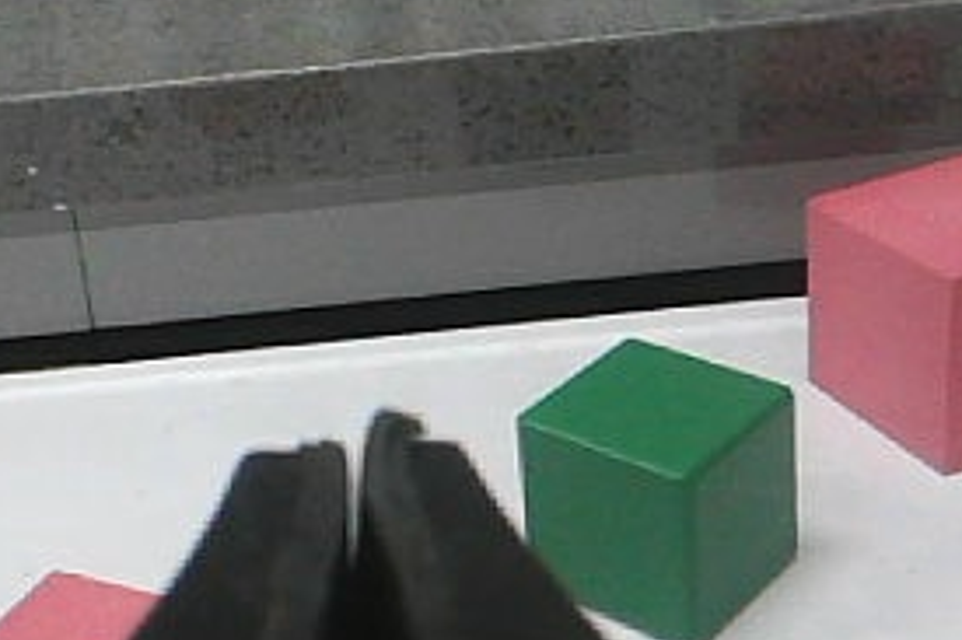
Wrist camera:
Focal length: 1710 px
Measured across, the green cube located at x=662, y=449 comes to 6.4 cm.
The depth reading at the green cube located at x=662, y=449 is 39.8 cm.
